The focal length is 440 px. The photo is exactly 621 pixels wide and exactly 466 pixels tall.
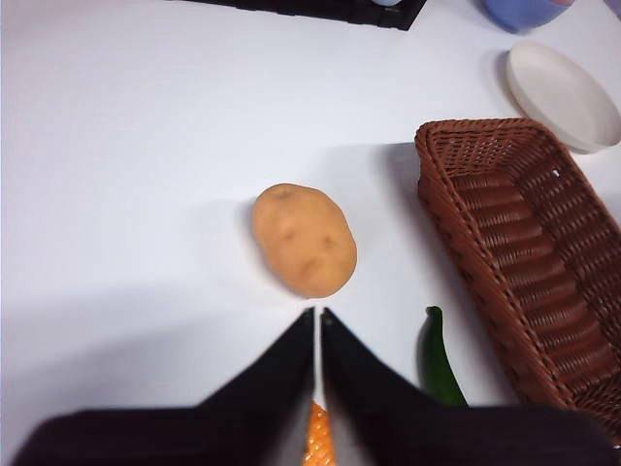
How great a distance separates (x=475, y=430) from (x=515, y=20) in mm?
788

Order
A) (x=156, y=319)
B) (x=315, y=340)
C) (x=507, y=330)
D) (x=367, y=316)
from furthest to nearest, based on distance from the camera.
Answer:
(x=367, y=316) → (x=507, y=330) → (x=156, y=319) → (x=315, y=340)

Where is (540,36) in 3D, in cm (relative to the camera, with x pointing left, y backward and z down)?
(-38.1, -75.6, -33.7)

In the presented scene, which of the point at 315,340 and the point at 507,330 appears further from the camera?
the point at 507,330

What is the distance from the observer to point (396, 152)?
47.4 cm

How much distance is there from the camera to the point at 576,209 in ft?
1.425

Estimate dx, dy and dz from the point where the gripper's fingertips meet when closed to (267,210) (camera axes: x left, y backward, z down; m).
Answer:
(0.036, -0.185, -0.044)

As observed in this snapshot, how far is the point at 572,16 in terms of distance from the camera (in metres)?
0.861

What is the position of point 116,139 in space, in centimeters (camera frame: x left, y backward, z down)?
(16.3, -36.0, -7.7)

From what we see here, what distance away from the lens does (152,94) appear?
0.395 m

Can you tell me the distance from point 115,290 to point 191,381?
0.080m

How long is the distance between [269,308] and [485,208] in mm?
248

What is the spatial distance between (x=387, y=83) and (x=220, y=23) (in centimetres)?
20.1

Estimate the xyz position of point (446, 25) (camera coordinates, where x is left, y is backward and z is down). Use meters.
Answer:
(-0.191, -0.656, -0.308)

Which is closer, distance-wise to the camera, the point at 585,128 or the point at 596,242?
the point at 596,242

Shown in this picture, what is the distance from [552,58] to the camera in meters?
0.696

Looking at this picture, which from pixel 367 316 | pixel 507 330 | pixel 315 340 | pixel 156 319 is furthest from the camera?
pixel 367 316

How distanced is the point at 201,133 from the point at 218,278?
0.461 feet

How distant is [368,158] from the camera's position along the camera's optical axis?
454 mm

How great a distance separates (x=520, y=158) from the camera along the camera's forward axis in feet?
1.539

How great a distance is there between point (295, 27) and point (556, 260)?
15.17 inches

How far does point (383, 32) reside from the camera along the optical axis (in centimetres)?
58.5

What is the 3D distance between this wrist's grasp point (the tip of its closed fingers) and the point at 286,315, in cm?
20.8

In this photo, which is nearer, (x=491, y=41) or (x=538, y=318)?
(x=538, y=318)

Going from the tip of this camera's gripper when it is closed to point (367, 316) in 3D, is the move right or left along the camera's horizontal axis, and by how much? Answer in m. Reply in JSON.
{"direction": "right", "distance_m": 0.040}

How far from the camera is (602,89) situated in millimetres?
692

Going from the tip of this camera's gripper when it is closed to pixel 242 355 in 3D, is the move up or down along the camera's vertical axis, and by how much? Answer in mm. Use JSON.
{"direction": "down", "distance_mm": 59}
